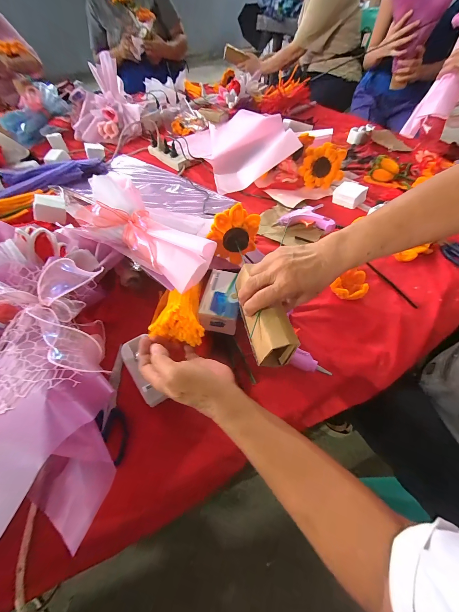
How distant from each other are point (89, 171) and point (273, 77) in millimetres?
1282

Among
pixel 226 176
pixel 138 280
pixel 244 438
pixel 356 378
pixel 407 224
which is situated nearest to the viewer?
pixel 244 438

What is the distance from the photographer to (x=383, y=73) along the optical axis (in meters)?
1.019

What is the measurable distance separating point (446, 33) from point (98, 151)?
117.4cm

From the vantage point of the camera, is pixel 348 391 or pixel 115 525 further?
pixel 348 391

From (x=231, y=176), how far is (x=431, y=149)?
57.1 centimetres

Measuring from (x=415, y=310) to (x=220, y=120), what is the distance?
101.4 centimetres

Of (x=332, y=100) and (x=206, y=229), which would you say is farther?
(x=332, y=100)

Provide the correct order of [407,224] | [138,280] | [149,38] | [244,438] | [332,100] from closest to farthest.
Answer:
1. [244,438]
2. [407,224]
3. [138,280]
4. [149,38]
5. [332,100]

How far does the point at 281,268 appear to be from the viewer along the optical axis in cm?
29.8

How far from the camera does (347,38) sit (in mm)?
1197

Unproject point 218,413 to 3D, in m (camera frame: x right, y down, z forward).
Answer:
(-0.011, 0.108, 0.243)

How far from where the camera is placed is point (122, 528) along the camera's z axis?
0.979ft

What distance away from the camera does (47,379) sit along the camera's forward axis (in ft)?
0.865

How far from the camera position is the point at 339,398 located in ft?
1.262

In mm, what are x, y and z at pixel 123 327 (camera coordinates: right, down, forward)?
(-199, 40, 449)

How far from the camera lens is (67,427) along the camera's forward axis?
0.801ft

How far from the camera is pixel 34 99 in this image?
0.912 m

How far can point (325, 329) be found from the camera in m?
0.426

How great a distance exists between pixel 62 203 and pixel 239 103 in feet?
2.857

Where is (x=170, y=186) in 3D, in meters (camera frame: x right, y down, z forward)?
(-0.179, -0.361, 0.724)

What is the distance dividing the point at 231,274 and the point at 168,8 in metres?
1.792

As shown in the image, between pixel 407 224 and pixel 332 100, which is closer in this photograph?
pixel 407 224
